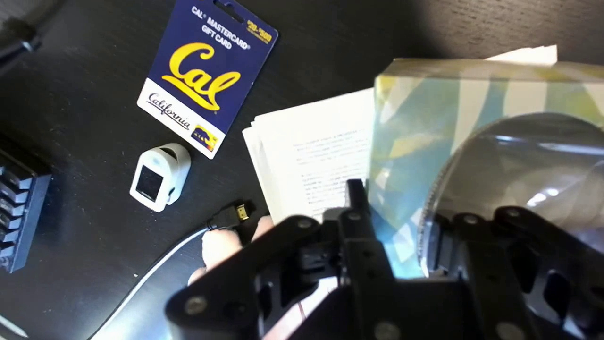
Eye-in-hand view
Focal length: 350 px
Q: Which is at less depth: the point at (369,281) or the point at (30,233)?
A: point at (369,281)
Q: how far away is the point at (79,324) from the camera in this shot
Answer in centimeters. Number only.
A: 49.2
Q: How far away from the viewer does the point at (72,36) sit (centimeters)? Number only.
A: 33.7
Q: Which is nearer to us in this shot, the point at (381,304) or the point at (541,292)?
A: point at (381,304)
Q: In this photo, does the point at (587,55) lie less than 50 cm from the point the shot was taken from? Answer yes or no.
A: yes
Q: Q: distance between the point at (587,55) and the point at (369,281) (centimeters)? Number only.
A: 24.1
